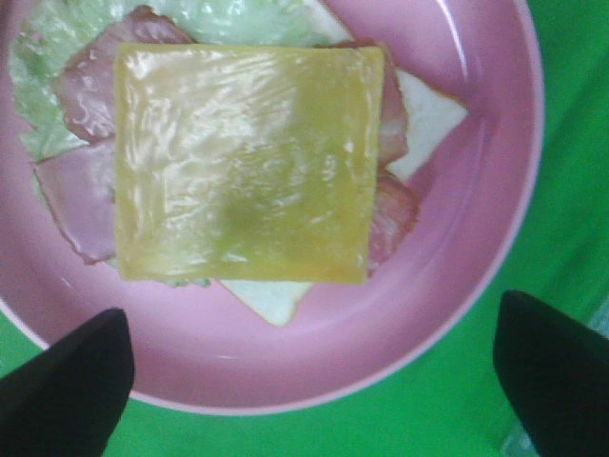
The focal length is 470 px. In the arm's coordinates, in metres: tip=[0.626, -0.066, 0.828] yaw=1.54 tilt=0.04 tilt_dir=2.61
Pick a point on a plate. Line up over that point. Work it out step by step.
Plate: pixel (210, 359)
Where the gripper would land: (299, 258)
Error right in the picture ≈ -0.036 m
Error up in the picture ≈ -0.055 m
Picture right, in the arm's axes = (cos(yaw), sin(yaw)) = (cos(1.54), sin(1.54)) = (0.031, 1.000)
Picture up, in the arm's axes = (-sin(yaw), cos(yaw)) = (-1.000, 0.031)
Move = error right × picture right + error up × picture up = -0.036 × (0.031, 1.000) + (-0.055) × (-1.000, 0.031) = (0.054, -0.038) m
Goal = tip + move = (0.626, -0.066) + (0.054, -0.038) = (0.680, -0.104) m
Length of the move = √(0.054² + (-0.038)²) = 0.066 m
Lined up to begin with (within 0.02 m)? 0.066 ≥ 0.02, so no
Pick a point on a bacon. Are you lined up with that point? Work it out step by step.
Bacon: pixel (86, 86)
Where the gripper would land: (299, 258)
Error right in the picture ≈ -0.071 m
Error up in the picture ≈ 0.055 m
Picture right, in the arm's axes = (cos(yaw), sin(yaw)) = (cos(1.54), sin(1.54)) = (0.031, 1.000)
Picture up, in the arm's axes = (-sin(yaw), cos(yaw)) = (-1.000, 0.031)
Move = error right × picture right + error up × picture up = -0.071 × (0.031, 1.000) + 0.055 × (-1.000, 0.031) = (-0.057, -0.069) m
Goal = tip + move = (0.626, -0.066) + (-0.057, -0.069) = (0.569, -0.135) m
Length of the move = √((-0.057)² + (-0.069)²) = 0.089 m
Lined up (within 0.02 m)? 0.089 ≥ 0.02, so no
